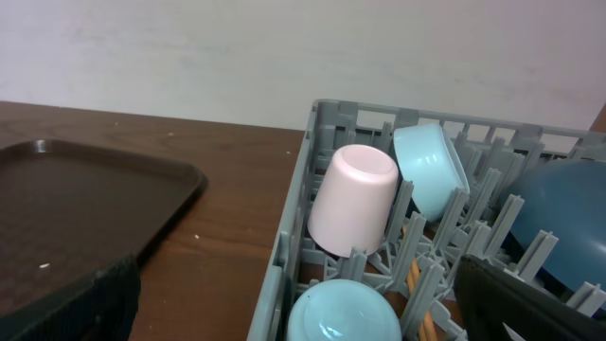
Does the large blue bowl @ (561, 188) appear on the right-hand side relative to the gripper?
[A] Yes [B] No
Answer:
[A] Yes
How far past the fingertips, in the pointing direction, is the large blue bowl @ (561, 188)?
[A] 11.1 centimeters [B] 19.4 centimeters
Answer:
[B] 19.4 centimeters
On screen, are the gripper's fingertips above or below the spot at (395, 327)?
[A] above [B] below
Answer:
[A] above
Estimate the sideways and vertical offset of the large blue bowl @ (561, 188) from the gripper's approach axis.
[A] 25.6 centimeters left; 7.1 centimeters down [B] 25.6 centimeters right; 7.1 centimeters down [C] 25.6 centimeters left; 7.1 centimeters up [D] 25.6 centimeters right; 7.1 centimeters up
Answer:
[B] 25.6 centimeters right; 7.1 centimeters down
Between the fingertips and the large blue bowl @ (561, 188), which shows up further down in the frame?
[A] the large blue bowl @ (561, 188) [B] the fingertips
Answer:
[B] the fingertips
